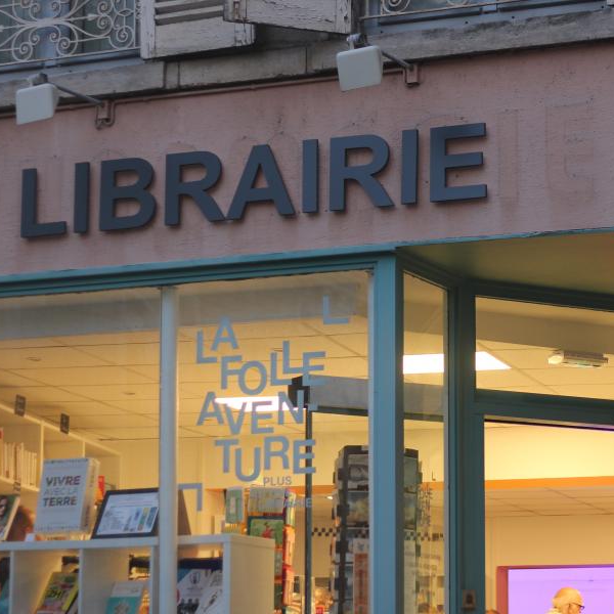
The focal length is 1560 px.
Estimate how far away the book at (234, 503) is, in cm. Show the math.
Endpoints: (234, 487), (234, 523)
Actual span ≈ 17.8 cm
Apparent span = 523 - 487 = 36 px
Distance from the camera = focal length * actual span / apparent span = 1560 * 17.8 / 36 = 771.3 cm
